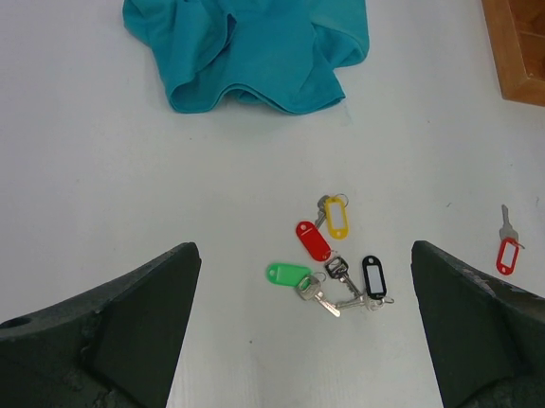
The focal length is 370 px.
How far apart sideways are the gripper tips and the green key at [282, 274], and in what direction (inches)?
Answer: 0.9 inches left
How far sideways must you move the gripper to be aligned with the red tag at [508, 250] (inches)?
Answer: 9.7 inches right
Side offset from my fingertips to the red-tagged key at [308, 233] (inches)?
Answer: 0.1 inches right
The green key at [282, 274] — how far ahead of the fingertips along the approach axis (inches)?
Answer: ~4.0 inches
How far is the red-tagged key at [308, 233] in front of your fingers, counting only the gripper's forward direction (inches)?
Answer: ~5.7 inches
